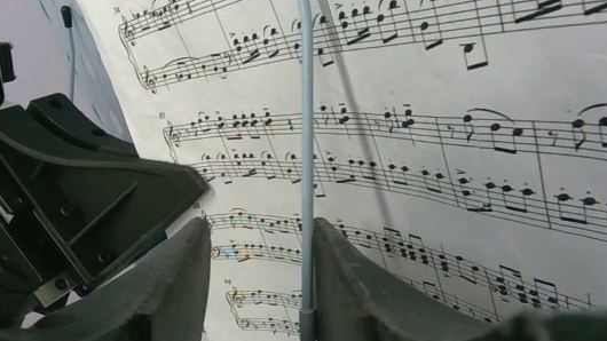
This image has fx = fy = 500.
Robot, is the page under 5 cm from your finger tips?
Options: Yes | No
No
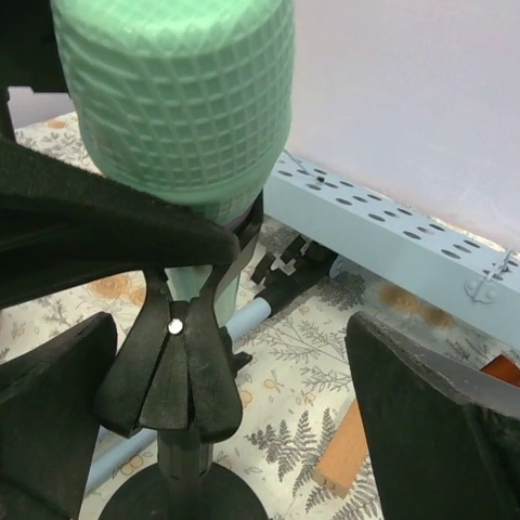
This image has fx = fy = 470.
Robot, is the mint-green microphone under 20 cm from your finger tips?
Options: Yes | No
Yes
